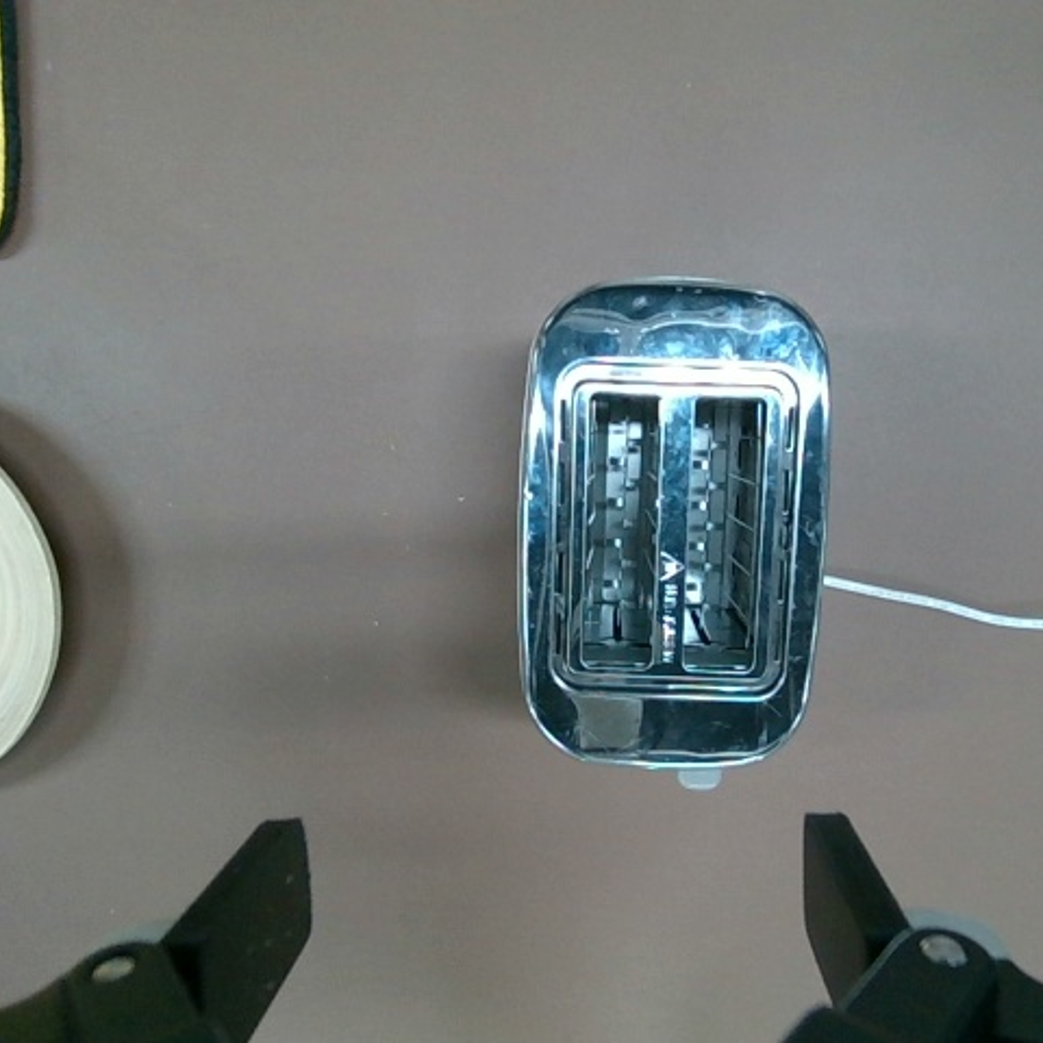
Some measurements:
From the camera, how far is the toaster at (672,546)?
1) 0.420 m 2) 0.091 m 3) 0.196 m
1
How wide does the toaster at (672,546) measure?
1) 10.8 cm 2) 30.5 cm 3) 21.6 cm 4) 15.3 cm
4
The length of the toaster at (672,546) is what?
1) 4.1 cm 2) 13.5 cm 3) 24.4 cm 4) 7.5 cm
3
